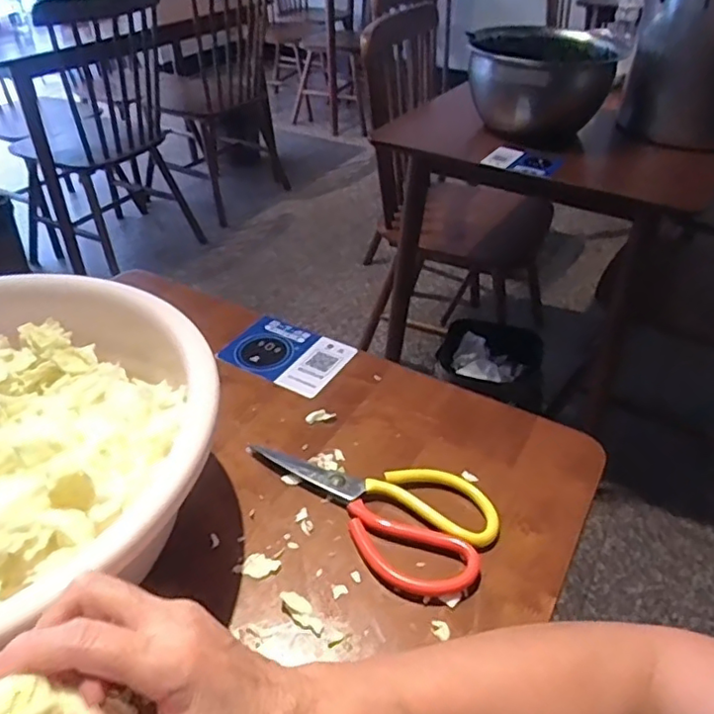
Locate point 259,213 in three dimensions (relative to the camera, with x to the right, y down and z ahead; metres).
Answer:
(-0.426, -0.630, 2.647)

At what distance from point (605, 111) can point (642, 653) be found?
1209 millimetres

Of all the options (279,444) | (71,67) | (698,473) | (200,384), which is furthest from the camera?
(71,67)

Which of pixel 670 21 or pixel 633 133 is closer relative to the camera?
pixel 670 21

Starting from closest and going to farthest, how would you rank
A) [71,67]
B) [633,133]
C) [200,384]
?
1. [200,384]
2. [633,133]
3. [71,67]

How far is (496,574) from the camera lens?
44.0 cm

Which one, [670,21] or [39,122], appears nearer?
[670,21]

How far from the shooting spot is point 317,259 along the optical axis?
2.534m

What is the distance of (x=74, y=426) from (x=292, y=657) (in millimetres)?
205

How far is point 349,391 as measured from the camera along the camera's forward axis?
598 mm

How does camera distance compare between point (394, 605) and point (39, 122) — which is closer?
point (394, 605)

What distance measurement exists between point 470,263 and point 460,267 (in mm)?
137

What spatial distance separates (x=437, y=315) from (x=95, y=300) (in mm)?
1709

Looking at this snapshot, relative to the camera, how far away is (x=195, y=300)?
2.312 feet

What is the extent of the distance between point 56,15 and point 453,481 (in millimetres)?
1849

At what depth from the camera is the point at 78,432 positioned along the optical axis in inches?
15.24

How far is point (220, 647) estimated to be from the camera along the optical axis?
275mm

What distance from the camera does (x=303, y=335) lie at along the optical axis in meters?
0.663

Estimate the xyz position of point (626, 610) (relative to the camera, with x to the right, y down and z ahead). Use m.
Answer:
(0.559, 0.526, 1.253)

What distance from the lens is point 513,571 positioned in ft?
1.441

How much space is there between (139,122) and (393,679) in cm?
210.4

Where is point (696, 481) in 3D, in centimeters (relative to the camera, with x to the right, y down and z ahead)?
(87.0, 31.8, 154.9)

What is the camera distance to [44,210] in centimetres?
228.1
